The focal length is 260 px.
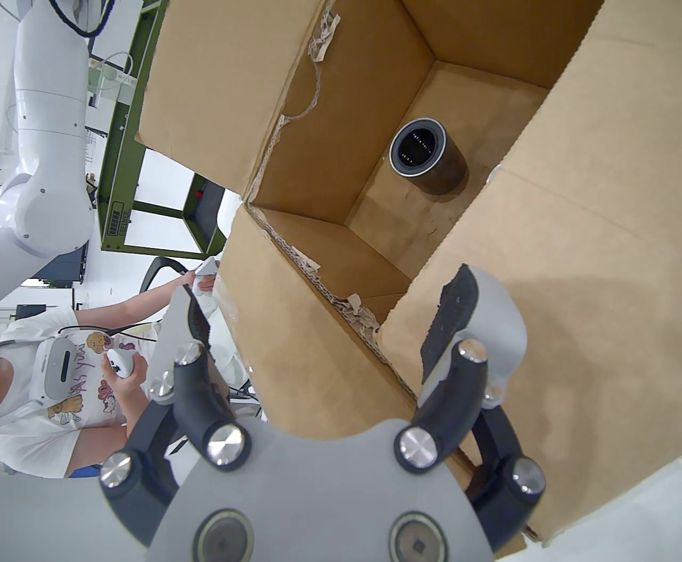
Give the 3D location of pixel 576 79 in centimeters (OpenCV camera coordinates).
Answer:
(9.3, -7.2, 8.4)

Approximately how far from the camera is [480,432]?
0.075m

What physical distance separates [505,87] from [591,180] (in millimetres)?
218

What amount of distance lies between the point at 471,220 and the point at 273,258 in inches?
5.92

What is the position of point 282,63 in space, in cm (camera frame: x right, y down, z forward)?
(-4.0, -16.7, 19.8)

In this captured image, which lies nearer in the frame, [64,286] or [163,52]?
[163,52]

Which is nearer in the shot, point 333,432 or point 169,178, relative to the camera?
point 333,432

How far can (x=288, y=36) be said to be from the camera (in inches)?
7.47

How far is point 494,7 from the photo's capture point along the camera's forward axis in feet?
0.505

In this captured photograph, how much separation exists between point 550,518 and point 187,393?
147 millimetres

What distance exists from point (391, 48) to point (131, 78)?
0.706 m

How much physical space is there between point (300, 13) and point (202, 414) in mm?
264

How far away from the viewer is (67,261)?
367.0 cm

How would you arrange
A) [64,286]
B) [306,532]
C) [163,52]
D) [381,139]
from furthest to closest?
1. [64,286]
2. [381,139]
3. [163,52]
4. [306,532]

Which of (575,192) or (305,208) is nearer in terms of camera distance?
(575,192)

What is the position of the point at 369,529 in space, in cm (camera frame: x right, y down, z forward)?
(0.7, 5.0, 4.6)

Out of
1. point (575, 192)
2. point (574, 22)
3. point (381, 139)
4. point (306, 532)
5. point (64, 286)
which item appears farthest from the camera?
point (64, 286)

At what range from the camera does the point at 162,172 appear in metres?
2.406

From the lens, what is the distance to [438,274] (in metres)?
0.113

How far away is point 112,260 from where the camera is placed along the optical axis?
342.0 centimetres

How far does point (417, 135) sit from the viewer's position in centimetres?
22.2

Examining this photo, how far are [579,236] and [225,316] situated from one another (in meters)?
0.278

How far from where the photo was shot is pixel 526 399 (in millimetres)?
94
